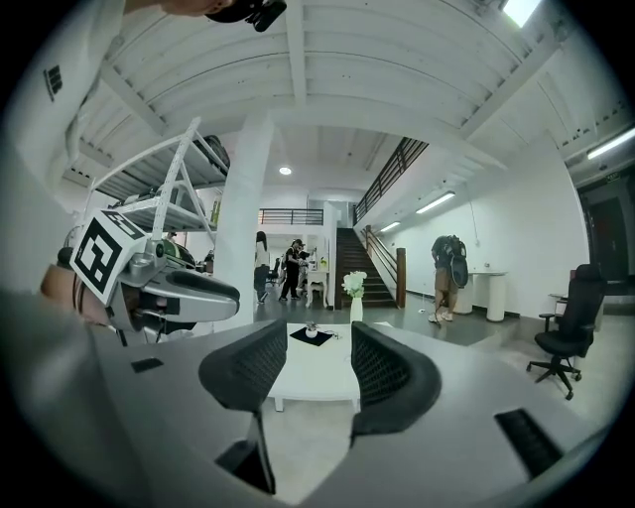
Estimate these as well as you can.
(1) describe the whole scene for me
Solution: A wide fisheye shot of a bright, white-walled indoor space, with black gripper fingers in front of a low white table holding a small object on a dark mat and a vase of pale flowers. On the left there's a white metal rack and a device with a black-and-white marker cube on it. Farther back are a staircase with railings and several people standing around, and a black office chair sits on the right.
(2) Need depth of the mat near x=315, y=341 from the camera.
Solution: 71 cm.
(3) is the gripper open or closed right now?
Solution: It's open.
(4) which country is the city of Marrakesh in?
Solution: Marrakesh is in Morocco.
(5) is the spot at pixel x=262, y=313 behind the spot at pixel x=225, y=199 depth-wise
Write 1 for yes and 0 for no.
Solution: 1
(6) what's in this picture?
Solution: A fisheye view past two black gripper fingers toward a white table with a vase of pale flowers, in a large white room with a staircase and a few people.
